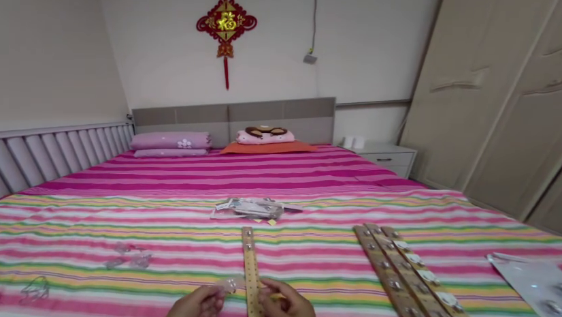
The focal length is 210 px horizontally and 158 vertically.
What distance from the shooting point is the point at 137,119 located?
82.05 inches

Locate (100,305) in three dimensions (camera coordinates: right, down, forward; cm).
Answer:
(-36.8, 41.1, 33.4)

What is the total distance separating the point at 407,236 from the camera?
2.348 ft

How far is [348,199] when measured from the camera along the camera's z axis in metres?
0.973

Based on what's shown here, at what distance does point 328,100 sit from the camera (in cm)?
235.0

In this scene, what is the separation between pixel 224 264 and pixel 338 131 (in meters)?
2.256

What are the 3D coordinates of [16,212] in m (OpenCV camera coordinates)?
(-1.114, 0.300, 0.619)

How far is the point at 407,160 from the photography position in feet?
8.443

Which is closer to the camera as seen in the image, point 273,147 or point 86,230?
point 86,230

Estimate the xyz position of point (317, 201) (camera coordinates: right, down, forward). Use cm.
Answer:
(13.7, 23.1, 92.5)

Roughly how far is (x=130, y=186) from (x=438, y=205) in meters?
1.365

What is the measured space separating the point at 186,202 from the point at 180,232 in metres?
0.241

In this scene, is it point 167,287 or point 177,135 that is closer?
point 167,287

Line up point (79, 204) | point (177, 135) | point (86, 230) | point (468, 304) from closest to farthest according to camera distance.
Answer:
point (468, 304) → point (86, 230) → point (79, 204) → point (177, 135)

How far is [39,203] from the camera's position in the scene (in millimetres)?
706

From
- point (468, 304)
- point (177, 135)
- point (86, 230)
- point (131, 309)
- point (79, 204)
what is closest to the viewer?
point (131, 309)

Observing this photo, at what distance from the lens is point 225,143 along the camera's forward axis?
2187 mm

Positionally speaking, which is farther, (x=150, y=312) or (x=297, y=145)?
(x=297, y=145)

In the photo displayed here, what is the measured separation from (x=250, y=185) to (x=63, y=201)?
0.923 m

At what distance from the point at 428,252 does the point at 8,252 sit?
1.202m

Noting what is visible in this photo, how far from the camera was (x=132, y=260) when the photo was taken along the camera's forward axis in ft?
1.513

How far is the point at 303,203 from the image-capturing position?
882 millimetres

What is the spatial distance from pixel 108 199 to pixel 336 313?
3.251ft
